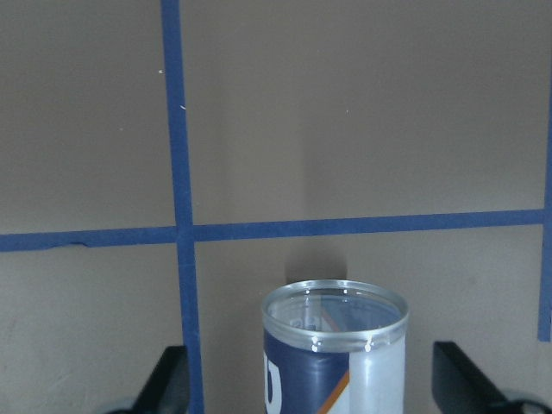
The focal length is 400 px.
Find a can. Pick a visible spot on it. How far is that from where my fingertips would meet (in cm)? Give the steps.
Where the fingertips would meet: at (307, 352), depth: about 16.0 cm
Can: at (321, 347), depth: about 17.9 cm
Ahead = object depth - fingertip depth = 17.9 - 16.0 = 1.9 cm
Right of the fingertips: about 0.7 cm
Down from the fingertips: about 0.4 cm
Distance = sqrt(ahead^2 + right^2 + down^2) = sqrt(1.9^2 + 0.7^2 + 0.4^2) = 2.1 cm
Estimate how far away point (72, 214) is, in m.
0.225
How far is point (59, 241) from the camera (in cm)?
22.5
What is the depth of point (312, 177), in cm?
23.9
